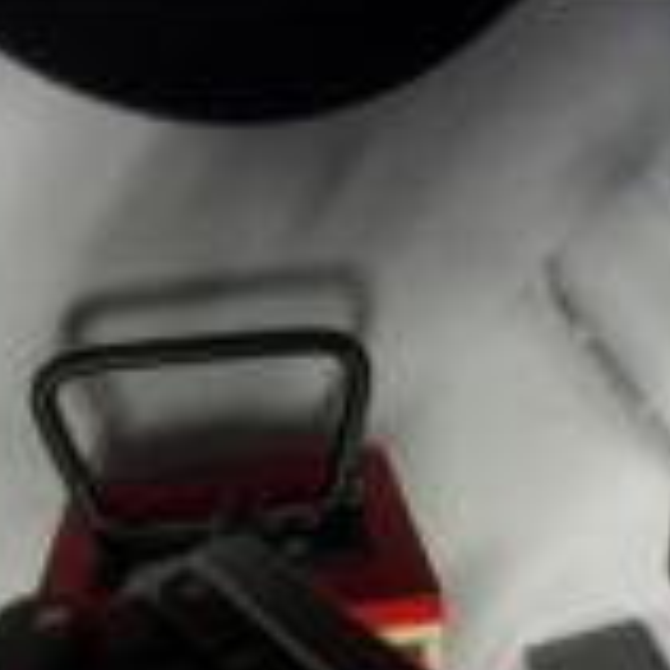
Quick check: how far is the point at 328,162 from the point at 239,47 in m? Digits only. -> 0.062
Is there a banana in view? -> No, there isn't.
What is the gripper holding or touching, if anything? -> Unclear; possibly the black loop or red-topped object.
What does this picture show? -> A blurry view of a red-topped object with a black loop-shaped frame above it, on a pale grey surface, with a large dark rounded shape at the top.
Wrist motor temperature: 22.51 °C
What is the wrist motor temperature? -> The wrist motor temperature is 22.51 °C.
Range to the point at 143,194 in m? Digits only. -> 0.241
